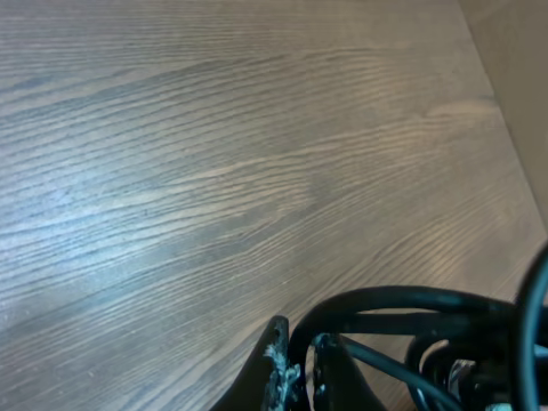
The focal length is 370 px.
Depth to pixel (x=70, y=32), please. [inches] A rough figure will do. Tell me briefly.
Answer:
Roughly 14 in.
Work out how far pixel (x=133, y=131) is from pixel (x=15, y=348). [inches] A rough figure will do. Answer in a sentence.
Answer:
They're about 8 in apart.
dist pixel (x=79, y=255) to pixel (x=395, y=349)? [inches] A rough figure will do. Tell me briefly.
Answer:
Somewhere around 15 in.
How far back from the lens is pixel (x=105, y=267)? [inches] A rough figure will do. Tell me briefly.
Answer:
Close to 13 in.
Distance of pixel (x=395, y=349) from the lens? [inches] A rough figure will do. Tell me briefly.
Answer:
Looks like 18 in.
